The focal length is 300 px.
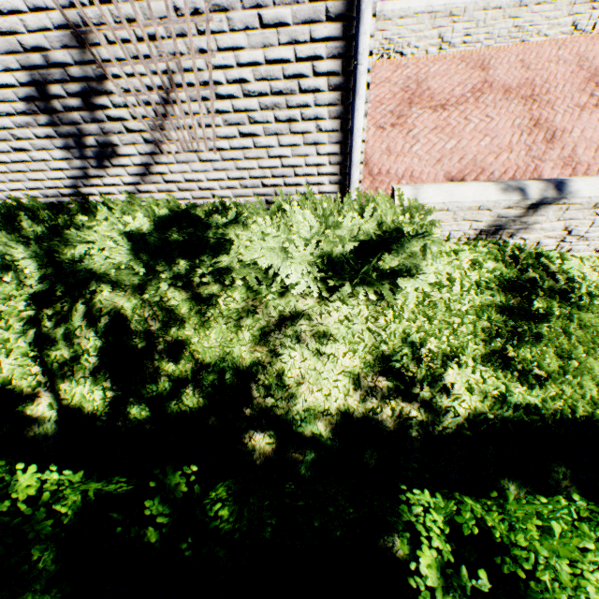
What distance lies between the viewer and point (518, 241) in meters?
3.87

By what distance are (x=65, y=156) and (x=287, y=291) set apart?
288cm

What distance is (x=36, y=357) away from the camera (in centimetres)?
348

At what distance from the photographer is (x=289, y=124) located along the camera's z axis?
2.92 metres

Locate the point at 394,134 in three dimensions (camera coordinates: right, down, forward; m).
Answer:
(1.68, -2.93, 5.31)

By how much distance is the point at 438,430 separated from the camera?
3.22m

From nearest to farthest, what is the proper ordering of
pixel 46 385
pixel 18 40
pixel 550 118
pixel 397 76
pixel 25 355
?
pixel 18 40 → pixel 46 385 → pixel 25 355 → pixel 550 118 → pixel 397 76

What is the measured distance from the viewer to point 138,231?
3188mm

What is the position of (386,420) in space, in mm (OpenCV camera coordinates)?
(948, 1328, 3281)

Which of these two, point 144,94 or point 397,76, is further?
point 397,76

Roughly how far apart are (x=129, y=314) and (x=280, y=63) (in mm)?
3070

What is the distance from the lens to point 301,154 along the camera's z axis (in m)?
3.15

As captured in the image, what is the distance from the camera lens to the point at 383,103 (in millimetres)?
5812

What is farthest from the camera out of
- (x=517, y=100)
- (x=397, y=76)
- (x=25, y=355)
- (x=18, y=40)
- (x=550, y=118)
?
(x=397, y=76)

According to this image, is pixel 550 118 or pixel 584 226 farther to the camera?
pixel 550 118

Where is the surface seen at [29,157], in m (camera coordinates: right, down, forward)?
(-3.02, -1.59, 3.35)

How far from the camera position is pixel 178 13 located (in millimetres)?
2299

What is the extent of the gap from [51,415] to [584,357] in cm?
595

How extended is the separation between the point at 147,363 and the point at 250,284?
5.04 feet

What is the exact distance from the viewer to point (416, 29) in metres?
6.04

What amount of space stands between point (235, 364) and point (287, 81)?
284 cm

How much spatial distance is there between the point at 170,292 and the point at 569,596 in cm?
410

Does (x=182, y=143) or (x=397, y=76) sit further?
(x=397, y=76)
